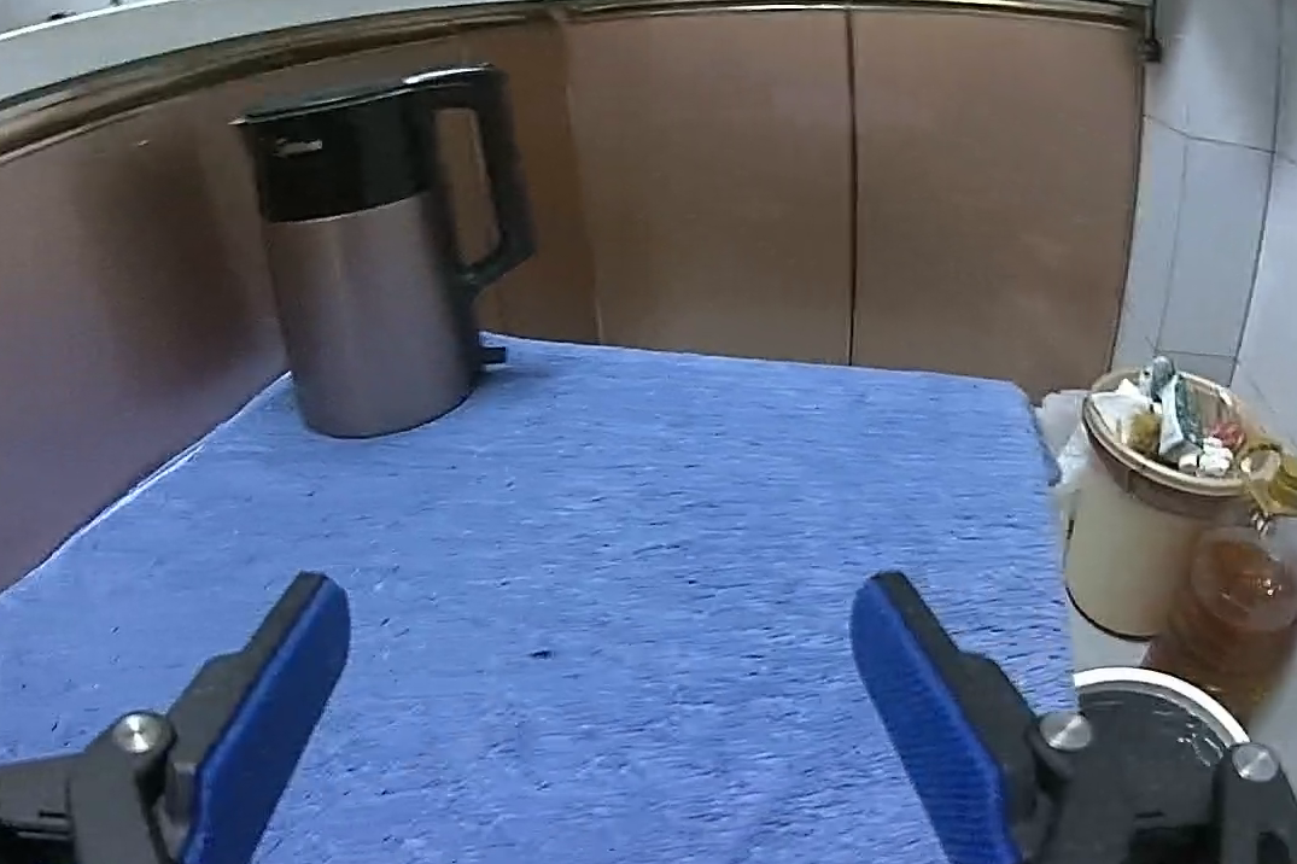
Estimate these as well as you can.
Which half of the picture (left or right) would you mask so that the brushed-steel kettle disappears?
left
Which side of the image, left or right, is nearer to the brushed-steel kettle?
left
